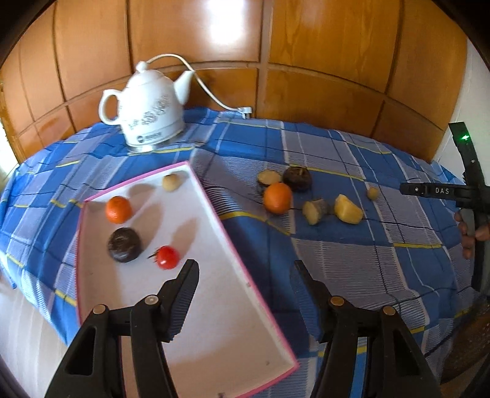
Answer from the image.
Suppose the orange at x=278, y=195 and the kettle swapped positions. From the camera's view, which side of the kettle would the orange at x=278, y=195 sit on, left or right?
Left
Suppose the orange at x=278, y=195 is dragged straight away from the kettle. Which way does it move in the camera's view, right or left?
Right
